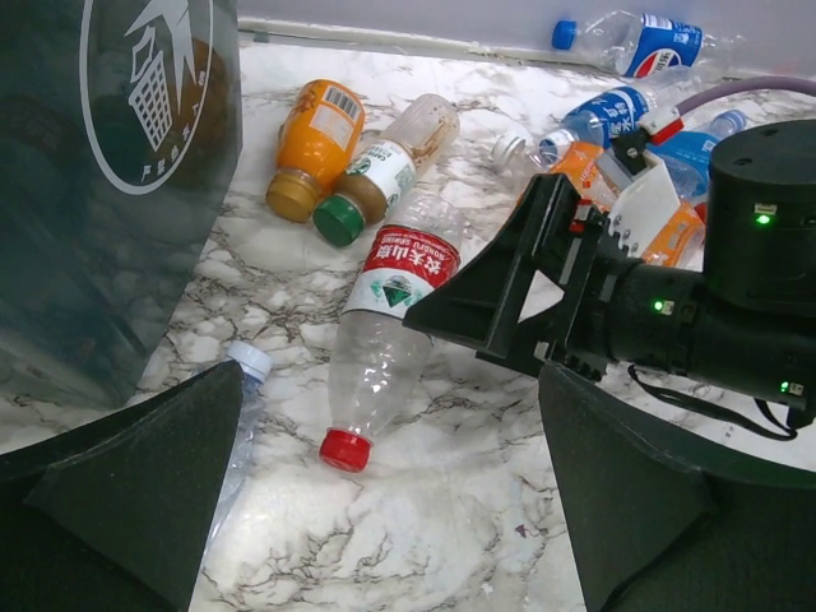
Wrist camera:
Query: is the gold cap at 293,194 thinner than 8.8 cm across
Result: yep
Query: is the orange juice bottle at 321,130 thinner than 10 cm across
Result: yep
Query: Determine the length of the orange juice bottle at 321,130. [cm] Roughly is fine.
Result: approximately 12 cm
Query: I'd like the distance from the camera to the orange juice bottle at 321,130. [cm] Roughly is fine.
Result: approximately 41 cm
